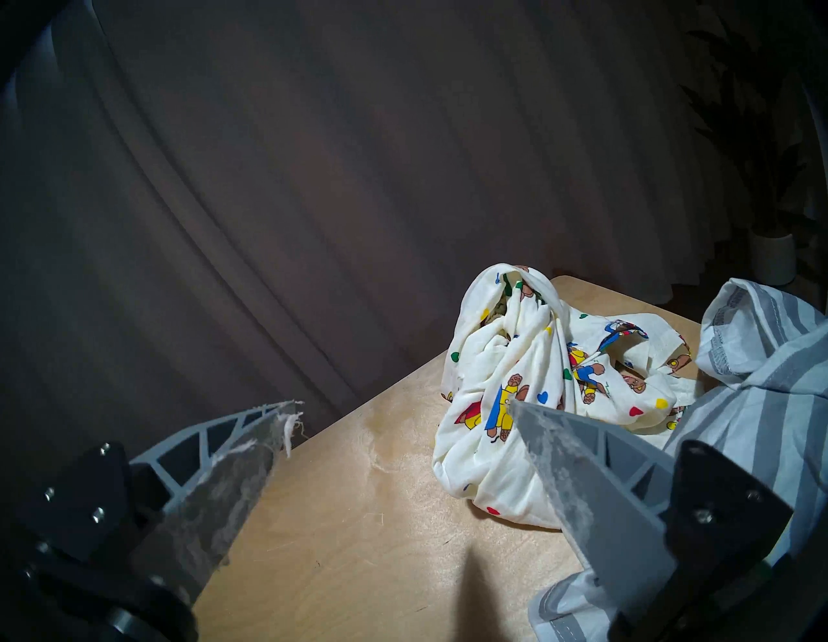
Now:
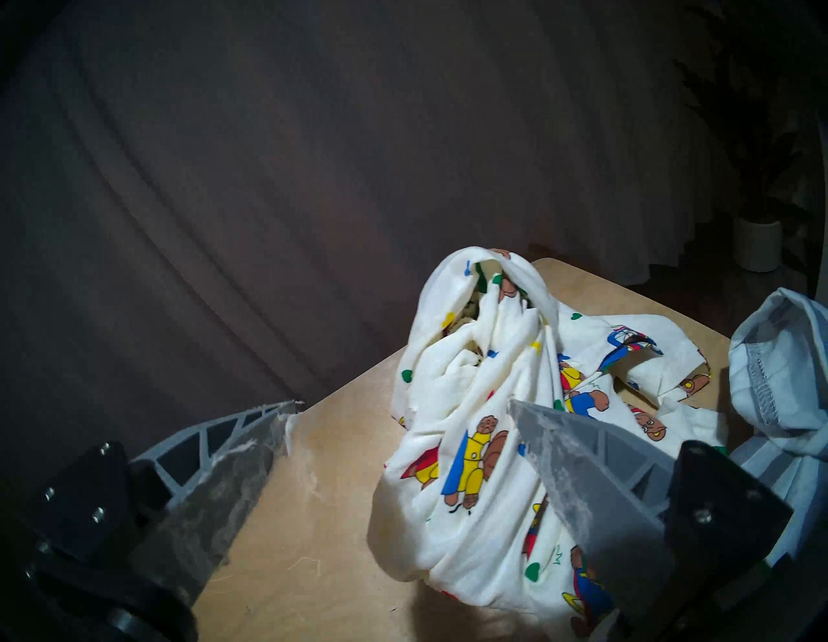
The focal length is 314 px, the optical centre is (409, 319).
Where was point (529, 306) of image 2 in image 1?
[543, 303]
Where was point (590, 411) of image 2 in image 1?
[590, 375]
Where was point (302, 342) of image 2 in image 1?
[342, 359]
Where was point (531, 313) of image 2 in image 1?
[544, 307]
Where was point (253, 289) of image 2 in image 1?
[301, 310]
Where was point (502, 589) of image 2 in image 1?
[532, 500]
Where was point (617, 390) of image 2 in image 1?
[615, 367]
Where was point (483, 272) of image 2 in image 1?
[509, 281]
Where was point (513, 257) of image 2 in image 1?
[531, 270]
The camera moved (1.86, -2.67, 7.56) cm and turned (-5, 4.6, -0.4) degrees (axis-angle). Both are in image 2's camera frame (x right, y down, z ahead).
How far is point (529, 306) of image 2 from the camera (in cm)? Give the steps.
In image 1: (543, 303)
Lens distortion: small
With the camera's turn undone = (543, 303) rotated by (5, -4.6, 0.4) degrees = (515, 277)
Disparity in y = 277 - 306 = -29 px
Pixels from centre = 277 - 319 = -42 px
Depth = (focal length * move down - pixels from centre * move ahead) / disparity = (314 * (-2.67) - (-42) * 7.56) / (-29) = (-838.38 - (-317.52)) / (-29) = -520.86 / (-29) = 18.0 cm
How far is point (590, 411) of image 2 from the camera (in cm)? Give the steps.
In image 1: (590, 375)
Lens distortion: too large to triangulate
Depth ~ 16.1 cm
